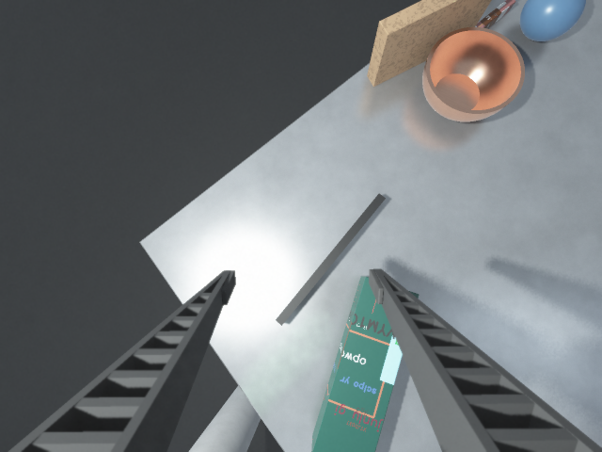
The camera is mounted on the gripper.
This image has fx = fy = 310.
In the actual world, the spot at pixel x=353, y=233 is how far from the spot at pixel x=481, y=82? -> ~27.6 centimetres
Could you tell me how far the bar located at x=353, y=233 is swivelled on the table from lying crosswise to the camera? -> ~50°
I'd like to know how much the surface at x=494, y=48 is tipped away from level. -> ~81°
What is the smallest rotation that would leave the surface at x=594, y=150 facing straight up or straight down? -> ~0°
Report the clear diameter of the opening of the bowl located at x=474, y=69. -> ~10.6 centimetres
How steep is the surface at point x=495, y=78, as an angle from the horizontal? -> ~57°
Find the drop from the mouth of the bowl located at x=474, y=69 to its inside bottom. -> ~5.1 centimetres
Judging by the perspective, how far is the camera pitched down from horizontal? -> ~80°
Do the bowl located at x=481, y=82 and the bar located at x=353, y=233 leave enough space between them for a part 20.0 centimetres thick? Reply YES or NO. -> NO
